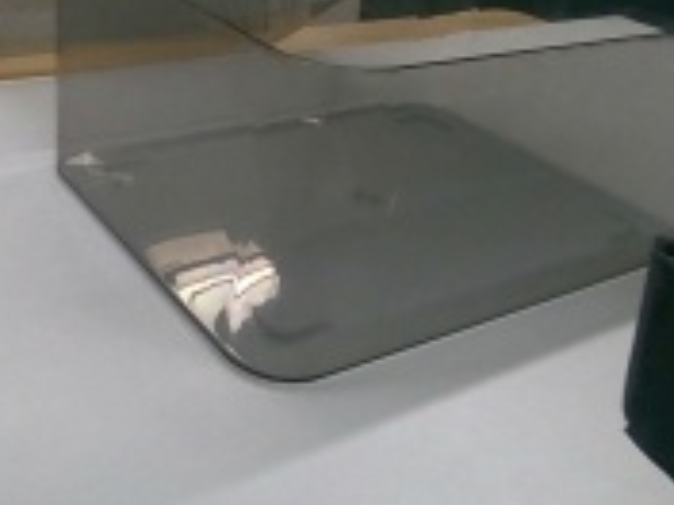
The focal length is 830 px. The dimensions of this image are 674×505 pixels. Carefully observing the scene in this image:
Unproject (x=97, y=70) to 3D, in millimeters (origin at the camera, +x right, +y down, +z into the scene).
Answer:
(-83, -64, 279)

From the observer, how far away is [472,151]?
241mm

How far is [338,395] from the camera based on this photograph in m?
0.250

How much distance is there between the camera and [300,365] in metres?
0.246

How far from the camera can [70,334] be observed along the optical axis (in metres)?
0.246

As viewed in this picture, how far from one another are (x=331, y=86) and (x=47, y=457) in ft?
0.381

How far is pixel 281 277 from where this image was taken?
8.82 inches

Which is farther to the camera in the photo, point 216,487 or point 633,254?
point 633,254

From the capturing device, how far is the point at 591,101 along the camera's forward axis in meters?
0.264

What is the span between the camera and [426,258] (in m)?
0.255

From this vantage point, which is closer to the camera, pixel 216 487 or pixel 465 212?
pixel 216 487

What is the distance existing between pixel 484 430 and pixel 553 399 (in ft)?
0.097

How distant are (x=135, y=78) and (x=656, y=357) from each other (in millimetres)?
199

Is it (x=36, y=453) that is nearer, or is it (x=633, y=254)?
(x=36, y=453)

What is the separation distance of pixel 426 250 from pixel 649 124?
0.305ft

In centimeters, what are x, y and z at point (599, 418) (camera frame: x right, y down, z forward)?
(7.4, 4.8, 26.7)

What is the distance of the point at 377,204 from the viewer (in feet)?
0.747

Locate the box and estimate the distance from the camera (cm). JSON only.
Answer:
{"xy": [411, 124], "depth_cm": 21.9}
